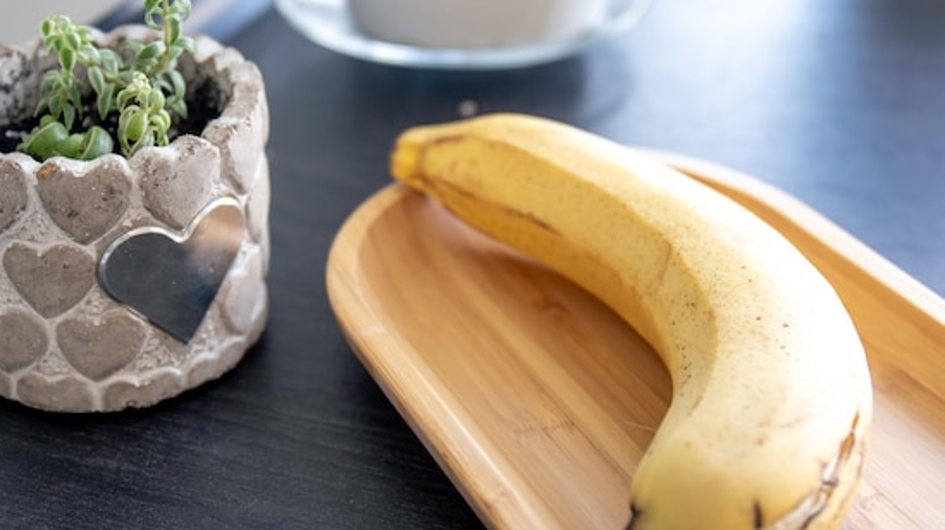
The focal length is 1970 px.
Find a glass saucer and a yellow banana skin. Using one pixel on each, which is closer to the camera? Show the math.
Glass saucer: pixel (341, 33), depth: about 69.3 cm
Yellow banana skin: pixel (704, 327), depth: about 48.4 cm
Comparison: 48.4 < 69.3
Answer: yellow banana skin
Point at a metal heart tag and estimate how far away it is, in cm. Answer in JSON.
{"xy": [174, 267], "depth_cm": 49.4}
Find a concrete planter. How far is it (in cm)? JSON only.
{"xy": [86, 234], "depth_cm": 47.9}
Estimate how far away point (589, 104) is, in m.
0.677
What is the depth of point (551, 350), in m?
0.534
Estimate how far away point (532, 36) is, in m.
0.676
